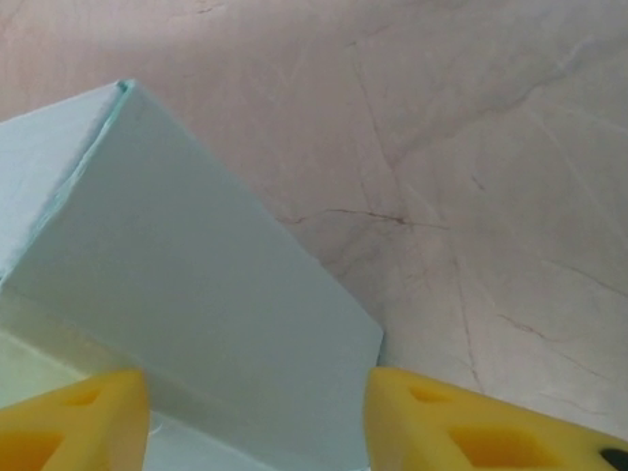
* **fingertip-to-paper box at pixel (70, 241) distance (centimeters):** 4.1
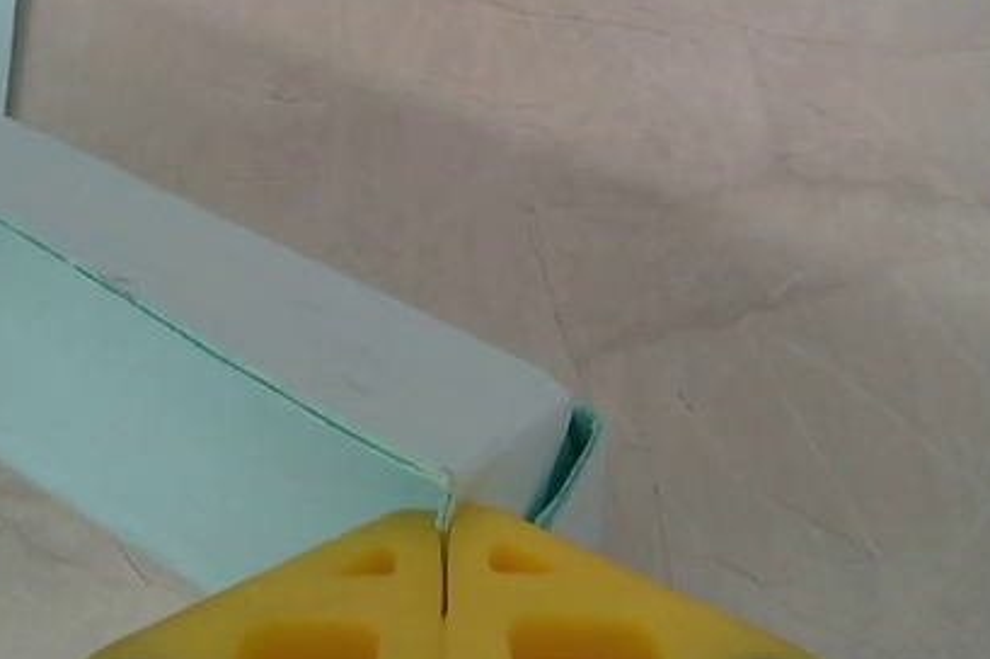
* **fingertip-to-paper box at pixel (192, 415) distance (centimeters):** 3.6
